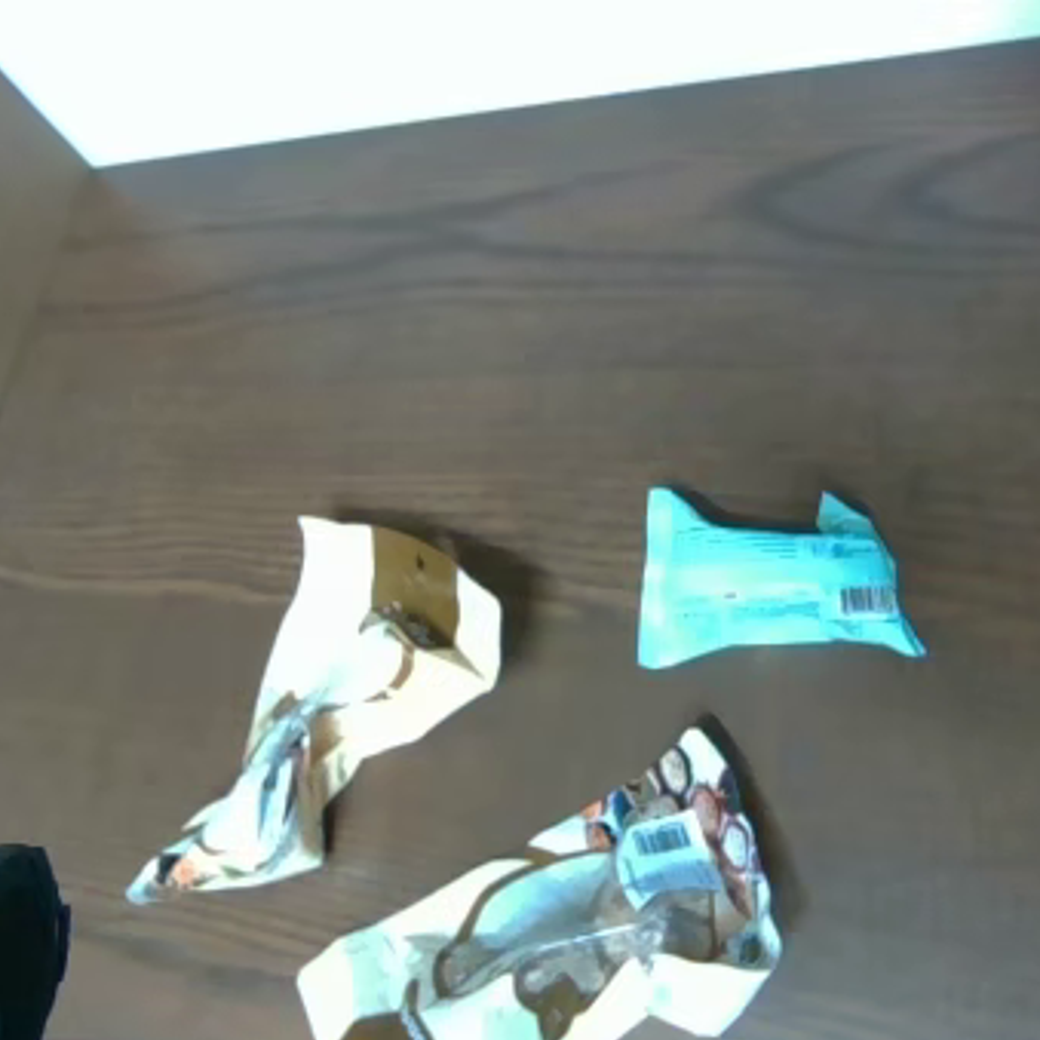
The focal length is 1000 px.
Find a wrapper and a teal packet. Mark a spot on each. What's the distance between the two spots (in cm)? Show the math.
Wrapper: at (385, 648), depth: about 47.6 cm
Teal packet: at (747, 587), depth: about 44.2 cm
Gap in the image plane: about 16.8 cm
Depth gap = 47.6 - 44.2 = 3.4 cm
Total distance = sqrt(gap in the image plane^2 + depth gap^2) = sqrt(16.8^2 + 3.4^2) = 17.1 cm
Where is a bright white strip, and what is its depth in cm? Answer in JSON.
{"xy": [161, 78], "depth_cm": 69.5}
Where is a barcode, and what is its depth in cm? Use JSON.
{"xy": [863, 599], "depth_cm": 42.7}
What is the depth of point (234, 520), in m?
0.60
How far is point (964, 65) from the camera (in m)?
0.56
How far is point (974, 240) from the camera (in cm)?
51.6
